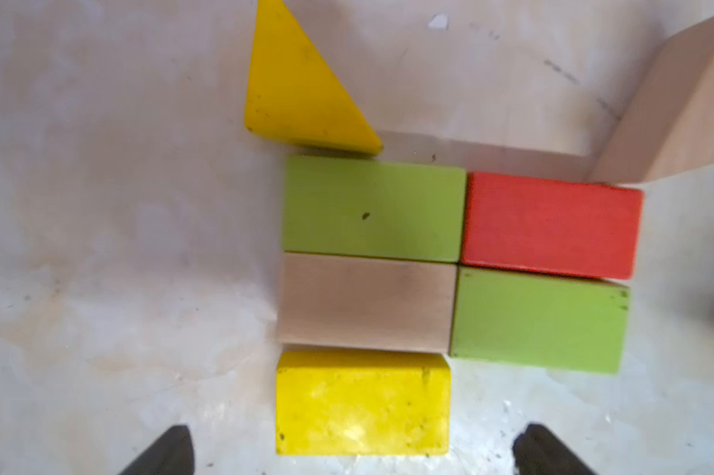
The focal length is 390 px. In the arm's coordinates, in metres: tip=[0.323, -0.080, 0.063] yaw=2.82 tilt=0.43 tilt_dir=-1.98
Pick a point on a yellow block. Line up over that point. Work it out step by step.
Yellow block: pixel (361, 401)
Spot straight below the gripper: (348, 379)
Offset right in the image ~ 0.004 m
Offset up in the image ~ -0.008 m
Image right, in the arm's axes = (cos(yaw), sin(yaw)) = (cos(2.82), sin(2.82)) = (-0.949, 0.316)
Image up, in the arm's axes = (-sin(yaw), cos(yaw)) = (-0.316, -0.949)
Move = offset right * image right + offset up * image up = 0.004 * (-0.949, 0.316) + (-0.008) * (-0.316, -0.949) = (-0.001, 0.009) m
New position = tip + move = (0.323, -0.080) + (-0.001, 0.009) = (0.322, -0.071) m
Length of the move = sqrt((-0.001)**2 + 0.009**2) = 0.009 m
Lined up already (within 0.02 m)? 0.009 < 0.02, so yes
